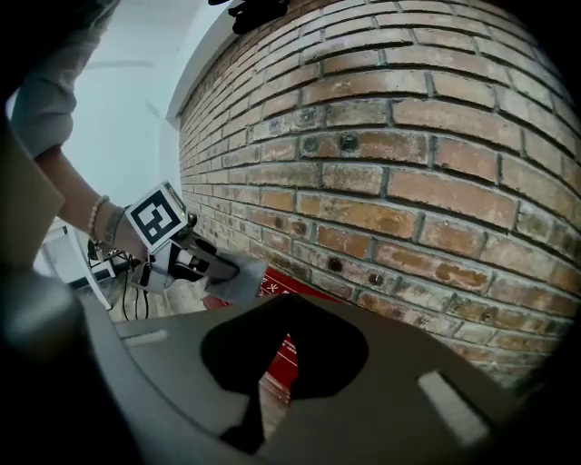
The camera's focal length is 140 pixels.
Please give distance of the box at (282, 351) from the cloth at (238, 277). 152mm
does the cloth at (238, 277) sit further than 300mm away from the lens no
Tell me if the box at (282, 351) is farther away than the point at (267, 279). no
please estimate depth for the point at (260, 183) 370mm
